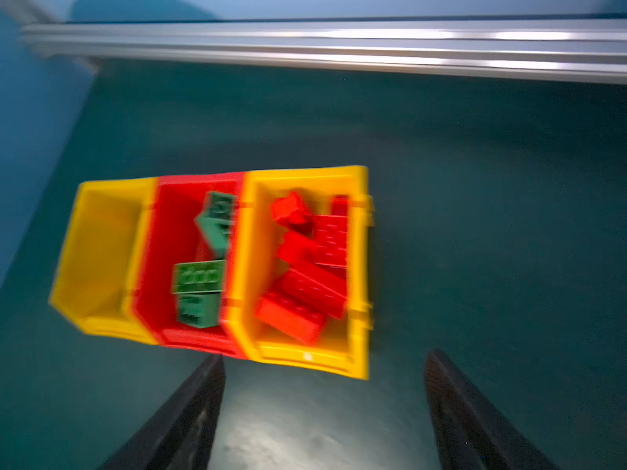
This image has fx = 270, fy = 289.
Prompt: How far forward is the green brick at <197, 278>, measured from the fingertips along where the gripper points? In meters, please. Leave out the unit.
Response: 0.164

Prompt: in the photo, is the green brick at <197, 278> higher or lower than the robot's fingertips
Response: higher

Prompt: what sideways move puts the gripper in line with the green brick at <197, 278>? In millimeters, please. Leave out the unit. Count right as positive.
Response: -121

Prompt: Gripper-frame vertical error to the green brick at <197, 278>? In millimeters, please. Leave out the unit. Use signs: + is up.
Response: -91

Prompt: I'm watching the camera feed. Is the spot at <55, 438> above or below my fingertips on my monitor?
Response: below

